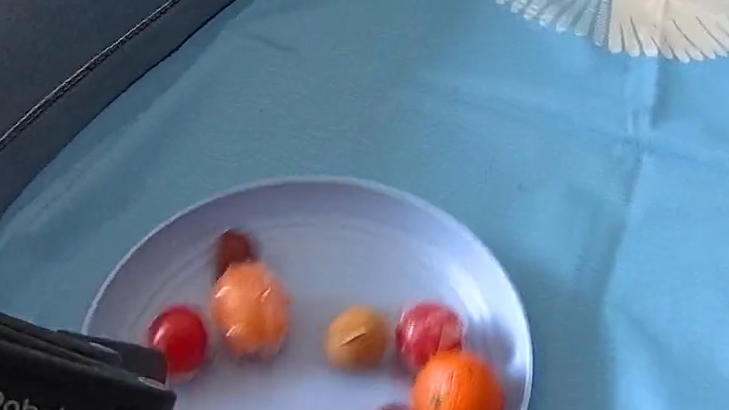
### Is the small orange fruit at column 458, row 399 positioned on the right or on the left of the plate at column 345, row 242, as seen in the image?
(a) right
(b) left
a

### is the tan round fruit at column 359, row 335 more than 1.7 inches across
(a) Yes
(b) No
b

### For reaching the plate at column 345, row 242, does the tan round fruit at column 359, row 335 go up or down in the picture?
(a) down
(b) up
b

